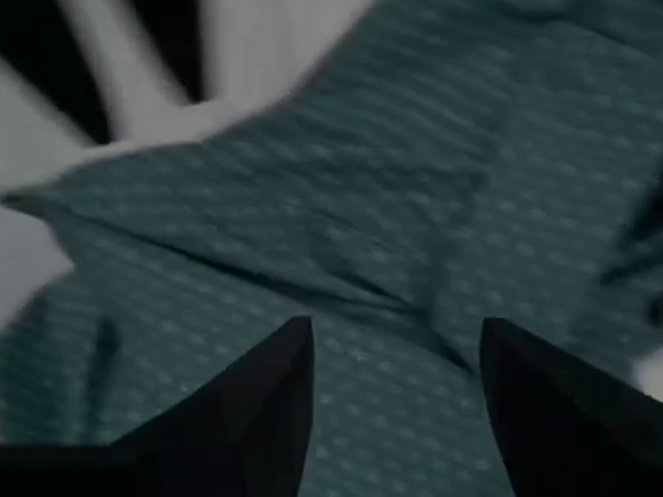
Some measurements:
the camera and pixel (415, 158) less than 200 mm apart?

No.

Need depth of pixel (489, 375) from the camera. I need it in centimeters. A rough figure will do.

About 10 cm from the camera.

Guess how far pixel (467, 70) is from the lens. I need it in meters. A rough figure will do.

Roughly 0.24 m from the viewpoint.

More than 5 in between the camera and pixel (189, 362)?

Yes.

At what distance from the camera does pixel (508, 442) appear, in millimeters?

89 mm from the camera.

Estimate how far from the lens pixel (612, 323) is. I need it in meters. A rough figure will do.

The depth is 0.20 m.

